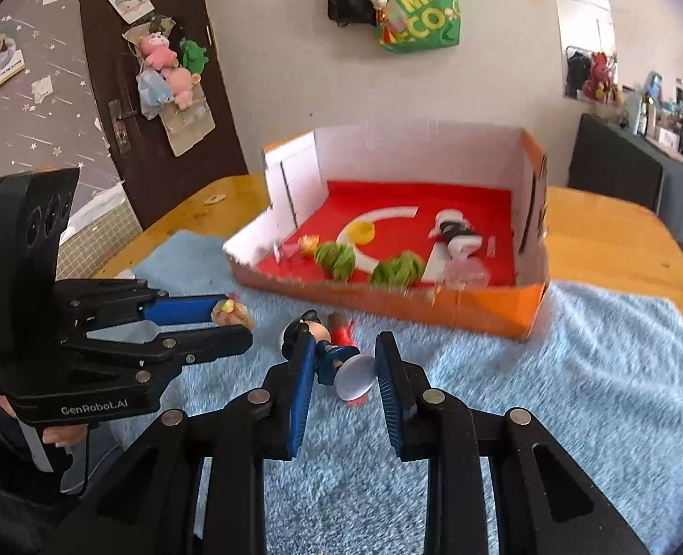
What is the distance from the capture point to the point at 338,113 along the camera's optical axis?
121.3 centimetres

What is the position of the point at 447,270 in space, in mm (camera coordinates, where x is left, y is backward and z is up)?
(-87, -226, 6)

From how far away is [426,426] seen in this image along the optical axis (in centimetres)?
6.9

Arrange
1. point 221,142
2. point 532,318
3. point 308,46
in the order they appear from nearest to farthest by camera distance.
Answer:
point 532,318, point 308,46, point 221,142

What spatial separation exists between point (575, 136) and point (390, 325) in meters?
1.309

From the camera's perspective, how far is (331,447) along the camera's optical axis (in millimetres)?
146

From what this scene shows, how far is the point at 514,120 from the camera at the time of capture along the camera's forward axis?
0.920 meters

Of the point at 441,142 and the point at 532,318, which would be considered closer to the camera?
the point at 532,318

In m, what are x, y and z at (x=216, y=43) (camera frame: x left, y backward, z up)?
(0.703, -1.103, 1.295)

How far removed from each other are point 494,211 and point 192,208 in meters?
0.535

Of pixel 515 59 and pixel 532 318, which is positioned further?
pixel 515 59

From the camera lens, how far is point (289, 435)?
6.7cm

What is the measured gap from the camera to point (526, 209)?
0.724ft

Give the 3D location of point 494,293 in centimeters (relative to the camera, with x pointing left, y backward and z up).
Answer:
(-8.8, -15.0, -1.0)

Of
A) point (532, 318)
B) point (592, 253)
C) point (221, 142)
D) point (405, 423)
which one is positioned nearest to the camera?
point (405, 423)

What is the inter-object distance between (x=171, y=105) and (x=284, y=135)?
630 mm

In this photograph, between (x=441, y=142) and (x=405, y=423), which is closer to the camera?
(x=405, y=423)

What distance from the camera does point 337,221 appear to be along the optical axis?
0.345 metres

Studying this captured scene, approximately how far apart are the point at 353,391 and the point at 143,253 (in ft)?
1.557

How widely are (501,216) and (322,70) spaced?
1224 mm

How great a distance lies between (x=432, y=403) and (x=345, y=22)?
134.3cm

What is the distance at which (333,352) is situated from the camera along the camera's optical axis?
0.120 meters

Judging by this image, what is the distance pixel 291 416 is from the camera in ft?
0.240
